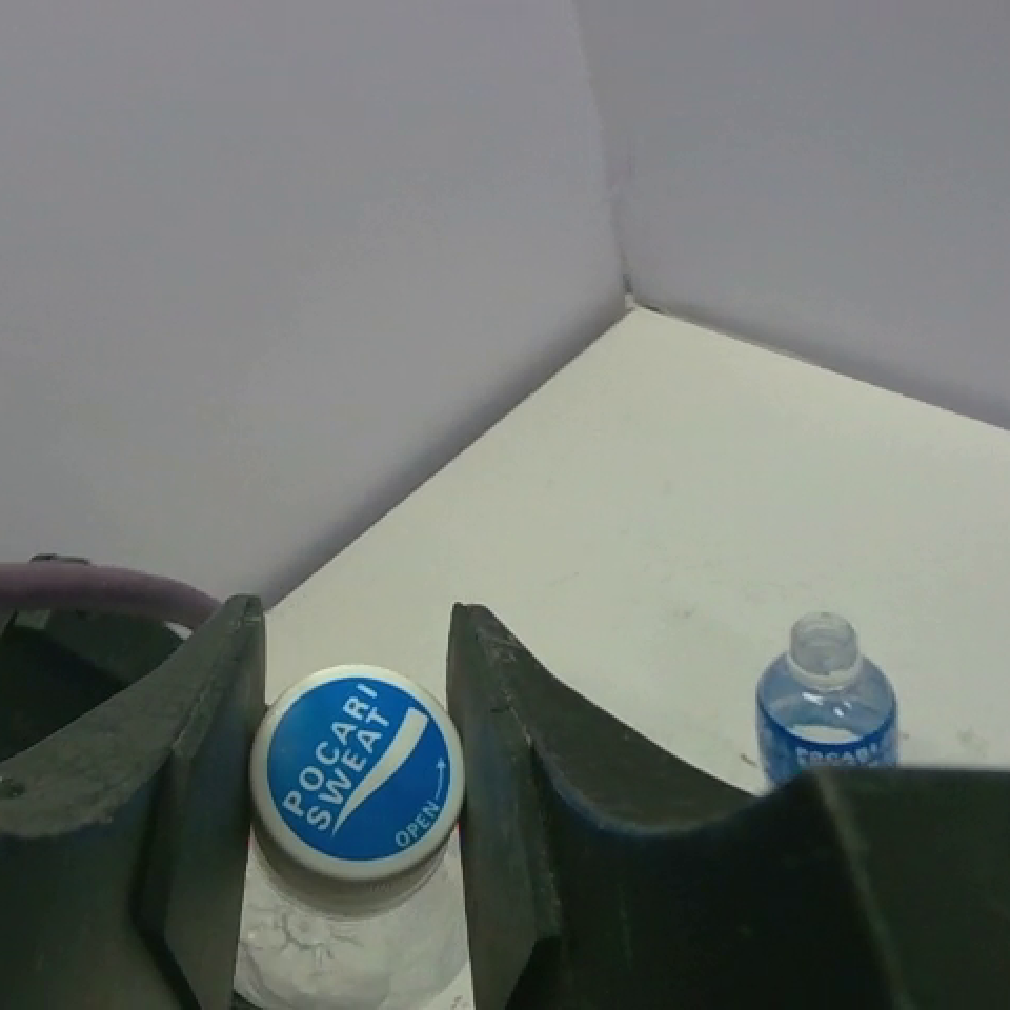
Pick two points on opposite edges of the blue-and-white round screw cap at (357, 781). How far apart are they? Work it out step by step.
Physical span ≈ 2.8 cm
Edge pixels: (357, 665), (357, 880)
Apparent span = 880 - 665 = 215 px
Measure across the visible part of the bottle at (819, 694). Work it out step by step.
Physical span ≈ 5.8 cm
Edge pixels: (759, 705), (889, 683)
Apparent span = √((889 - 759)² + (705 - 683)²) = 132 px
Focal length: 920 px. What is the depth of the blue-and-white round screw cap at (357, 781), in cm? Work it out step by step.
Depth = focal length × physical span / apparent span = 920 × 2.8 / 215 = 12.0 cm
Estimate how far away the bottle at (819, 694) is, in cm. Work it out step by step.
Depth = focal length × physical span / apparent span = 920 × 5.8 / 132 = 40.4 cm
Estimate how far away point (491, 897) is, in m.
0.10
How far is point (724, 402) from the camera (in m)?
0.82
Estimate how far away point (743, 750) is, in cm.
59.5
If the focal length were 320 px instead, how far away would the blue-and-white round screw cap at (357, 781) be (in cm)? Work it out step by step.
Depth = focal length × physical span / apparent span = 320 × 2.8 / 215 = 4.2 cm
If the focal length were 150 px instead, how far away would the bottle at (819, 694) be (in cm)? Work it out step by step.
Depth = focal length × physical span / apparent span = 150 × 5.8 / 132 = 6.6 cm
